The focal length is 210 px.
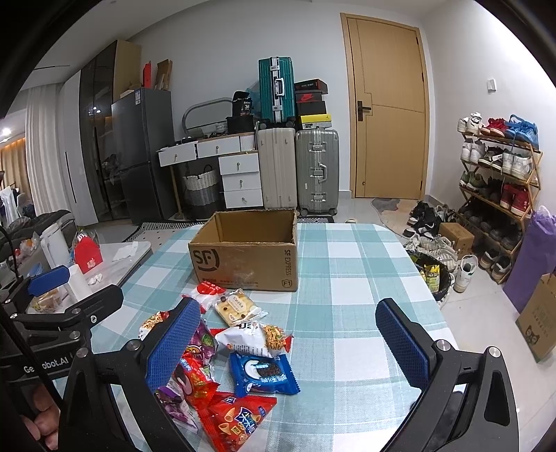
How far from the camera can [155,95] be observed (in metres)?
1.610

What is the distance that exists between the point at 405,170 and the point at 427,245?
1.429 metres

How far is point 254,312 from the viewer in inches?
14.58

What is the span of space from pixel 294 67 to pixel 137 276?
8.032ft

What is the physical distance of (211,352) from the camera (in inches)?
10.03

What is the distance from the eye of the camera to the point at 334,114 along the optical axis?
2058mm

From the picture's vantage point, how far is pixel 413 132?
81.41 inches

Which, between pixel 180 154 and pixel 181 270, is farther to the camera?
pixel 180 154

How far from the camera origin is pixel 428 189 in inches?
94.42

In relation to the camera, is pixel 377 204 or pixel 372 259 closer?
pixel 372 259

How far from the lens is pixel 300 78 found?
1.856 metres

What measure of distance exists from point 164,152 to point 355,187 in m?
2.225

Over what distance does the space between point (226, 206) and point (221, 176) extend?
1.089 ft

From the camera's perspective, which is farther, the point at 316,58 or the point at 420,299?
the point at 316,58

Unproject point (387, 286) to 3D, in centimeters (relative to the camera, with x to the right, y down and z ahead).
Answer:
(22.2, 10.4, 42.4)

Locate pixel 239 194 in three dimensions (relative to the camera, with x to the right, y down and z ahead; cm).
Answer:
(-46.8, -44.2, 205.3)

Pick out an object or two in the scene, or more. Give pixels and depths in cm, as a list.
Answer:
- blue Oreo pack [262, 374]: 23.9 cm

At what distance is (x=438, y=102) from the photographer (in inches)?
70.76
